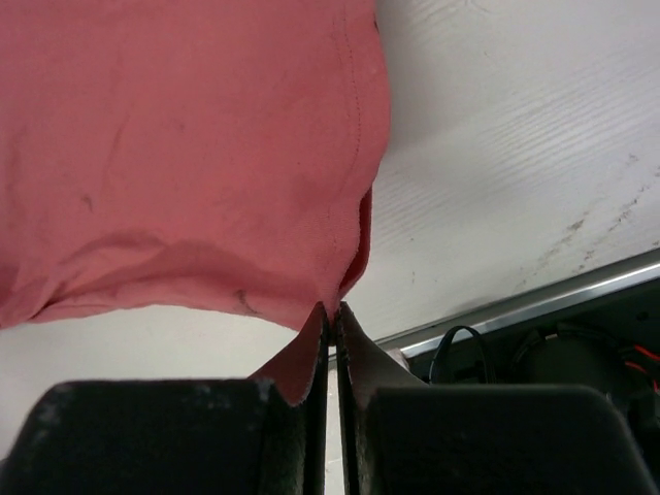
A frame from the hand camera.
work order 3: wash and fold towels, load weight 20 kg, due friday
### Depth-wise, which is further back, the cloth at [186, 144] or the spot at pixel [77, 237]?
the spot at pixel [77, 237]

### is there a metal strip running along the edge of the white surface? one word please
yes

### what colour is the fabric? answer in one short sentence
the fabric is a pinkish red.

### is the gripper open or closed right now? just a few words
closed, fingertips together

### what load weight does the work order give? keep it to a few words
20 kg

